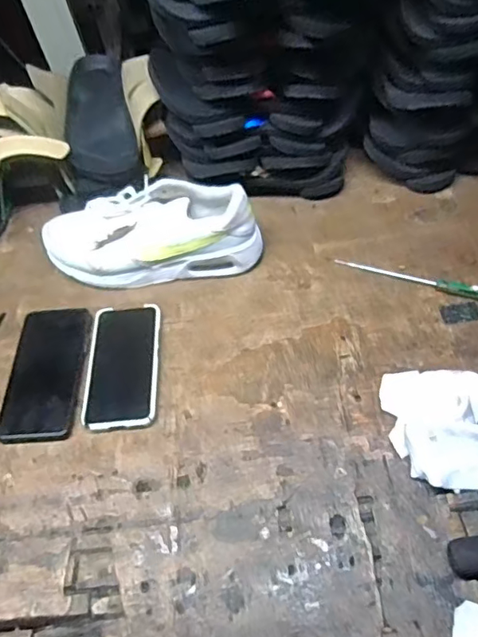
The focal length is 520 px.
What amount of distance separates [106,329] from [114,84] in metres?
0.379

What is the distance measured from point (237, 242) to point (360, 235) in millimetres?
174

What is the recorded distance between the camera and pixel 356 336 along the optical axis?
59.2cm

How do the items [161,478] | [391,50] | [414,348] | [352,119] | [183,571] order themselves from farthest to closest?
[352,119]
[391,50]
[414,348]
[161,478]
[183,571]

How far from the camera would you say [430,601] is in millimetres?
412

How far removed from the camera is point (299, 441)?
0.522 m

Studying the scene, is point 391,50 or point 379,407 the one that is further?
point 391,50

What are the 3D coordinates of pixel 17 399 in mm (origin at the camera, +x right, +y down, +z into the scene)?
(-241, 92, 591)

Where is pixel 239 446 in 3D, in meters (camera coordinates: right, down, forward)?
(0.002, 0.134, 0.527)

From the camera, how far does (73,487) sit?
52.4 cm

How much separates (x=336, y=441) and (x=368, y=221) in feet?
1.077

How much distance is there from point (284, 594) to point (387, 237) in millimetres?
455

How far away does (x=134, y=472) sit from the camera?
0.525 metres

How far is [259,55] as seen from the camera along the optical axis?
64.1cm

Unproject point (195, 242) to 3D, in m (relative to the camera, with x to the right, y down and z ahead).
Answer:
(-0.048, -0.085, 0.636)

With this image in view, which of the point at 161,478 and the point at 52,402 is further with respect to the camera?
the point at 52,402

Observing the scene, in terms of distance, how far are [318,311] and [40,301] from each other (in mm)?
349

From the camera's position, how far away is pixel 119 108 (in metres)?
0.773

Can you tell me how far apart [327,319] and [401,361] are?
0.101 m

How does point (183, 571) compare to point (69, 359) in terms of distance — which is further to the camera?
point (69, 359)

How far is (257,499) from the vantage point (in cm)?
48.9

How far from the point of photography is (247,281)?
2.189 feet

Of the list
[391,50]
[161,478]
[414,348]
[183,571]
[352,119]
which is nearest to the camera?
[183,571]
